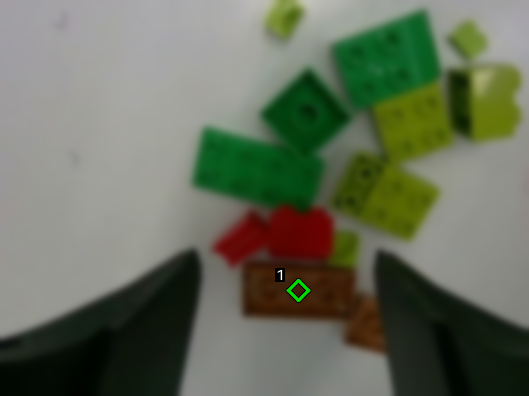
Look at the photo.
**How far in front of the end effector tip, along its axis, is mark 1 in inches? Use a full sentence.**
In the gripper's forward direction, the gap from the tips to mark 1 measures 1.6 inches.

